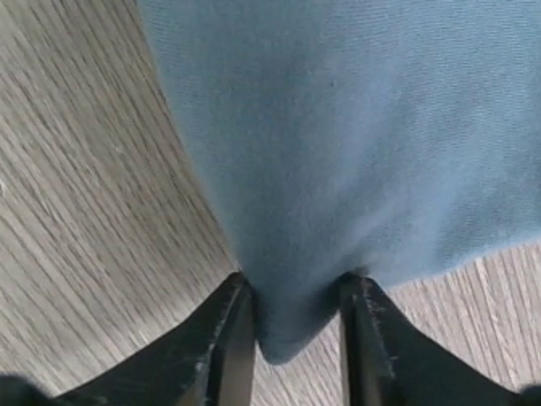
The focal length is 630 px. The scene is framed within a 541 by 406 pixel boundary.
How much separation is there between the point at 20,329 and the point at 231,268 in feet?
0.17

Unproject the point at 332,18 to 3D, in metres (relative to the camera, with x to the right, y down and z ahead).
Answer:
(0.012, -0.035, 0.119)

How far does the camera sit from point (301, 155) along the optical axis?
12.8 cm

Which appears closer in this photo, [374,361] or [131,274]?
[374,361]

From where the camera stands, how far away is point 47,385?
155 mm

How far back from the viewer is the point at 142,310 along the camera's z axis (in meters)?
0.16

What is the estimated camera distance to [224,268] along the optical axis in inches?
6.40

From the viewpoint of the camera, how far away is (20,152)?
0.13 meters

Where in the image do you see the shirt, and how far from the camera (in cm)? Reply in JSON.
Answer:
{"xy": [472, 39], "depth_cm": 13.6}

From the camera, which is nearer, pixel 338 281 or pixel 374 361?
pixel 374 361

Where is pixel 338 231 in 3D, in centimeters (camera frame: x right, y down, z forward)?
(1.5, 0.6, 13.7)

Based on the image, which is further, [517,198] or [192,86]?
[517,198]

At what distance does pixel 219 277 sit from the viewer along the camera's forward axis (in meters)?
0.16

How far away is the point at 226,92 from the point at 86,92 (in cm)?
3.3

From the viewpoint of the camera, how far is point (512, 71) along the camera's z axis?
142mm

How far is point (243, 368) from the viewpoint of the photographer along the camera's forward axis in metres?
0.12

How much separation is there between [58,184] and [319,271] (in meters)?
0.06

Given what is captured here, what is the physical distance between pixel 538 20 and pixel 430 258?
0.06 metres
